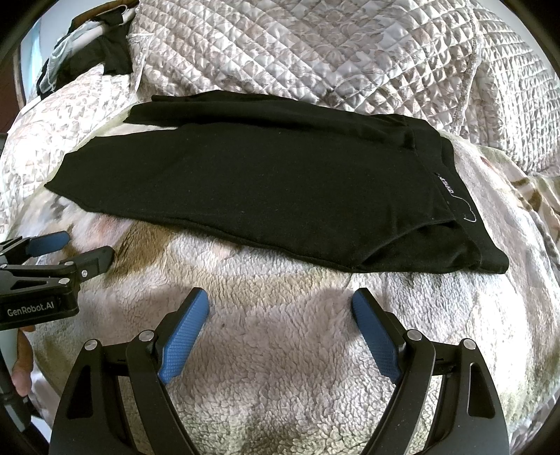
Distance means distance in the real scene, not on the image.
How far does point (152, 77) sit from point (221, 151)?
0.408 metres

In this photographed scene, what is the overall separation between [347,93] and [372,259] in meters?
0.366

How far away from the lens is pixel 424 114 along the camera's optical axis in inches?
13.05

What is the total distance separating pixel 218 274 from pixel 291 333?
5.5 cm

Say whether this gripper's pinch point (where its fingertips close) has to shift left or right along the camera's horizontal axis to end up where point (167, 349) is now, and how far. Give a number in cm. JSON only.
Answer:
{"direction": "left", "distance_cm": 4.1}

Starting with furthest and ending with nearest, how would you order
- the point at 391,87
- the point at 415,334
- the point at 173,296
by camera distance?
the point at 391,87 → the point at 173,296 → the point at 415,334

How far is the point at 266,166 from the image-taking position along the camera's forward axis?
0.188 meters

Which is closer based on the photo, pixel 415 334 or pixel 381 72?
pixel 415 334

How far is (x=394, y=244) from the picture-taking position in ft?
0.402

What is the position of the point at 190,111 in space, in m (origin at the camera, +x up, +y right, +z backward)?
(0.195, -0.140, -0.279)

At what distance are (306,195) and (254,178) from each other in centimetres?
4.8

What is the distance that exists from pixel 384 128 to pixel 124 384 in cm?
37.5

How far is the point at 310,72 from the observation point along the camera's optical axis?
1.081ft

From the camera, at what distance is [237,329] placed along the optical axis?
10.0cm

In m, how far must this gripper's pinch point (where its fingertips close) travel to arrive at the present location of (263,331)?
0.034

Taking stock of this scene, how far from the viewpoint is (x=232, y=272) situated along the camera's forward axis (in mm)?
124

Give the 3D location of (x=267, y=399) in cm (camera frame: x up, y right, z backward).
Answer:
(-7.3, -0.5, -7.5)

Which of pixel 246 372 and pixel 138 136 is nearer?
pixel 246 372

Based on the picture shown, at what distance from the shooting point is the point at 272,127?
250mm

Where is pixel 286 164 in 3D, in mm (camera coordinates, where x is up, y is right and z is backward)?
(64, 7, -190)

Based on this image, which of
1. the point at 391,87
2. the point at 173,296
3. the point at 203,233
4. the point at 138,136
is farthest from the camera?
the point at 391,87

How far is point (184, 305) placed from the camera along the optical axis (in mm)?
89

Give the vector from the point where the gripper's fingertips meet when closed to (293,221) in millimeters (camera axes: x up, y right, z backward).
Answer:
(45, 8, -6)

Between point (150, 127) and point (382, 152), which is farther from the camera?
point (150, 127)

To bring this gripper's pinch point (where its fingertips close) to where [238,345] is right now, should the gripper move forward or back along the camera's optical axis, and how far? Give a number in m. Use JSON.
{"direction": "back", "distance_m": 0.036}

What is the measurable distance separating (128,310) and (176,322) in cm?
5.4

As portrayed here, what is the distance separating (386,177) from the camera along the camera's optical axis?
6.98 inches
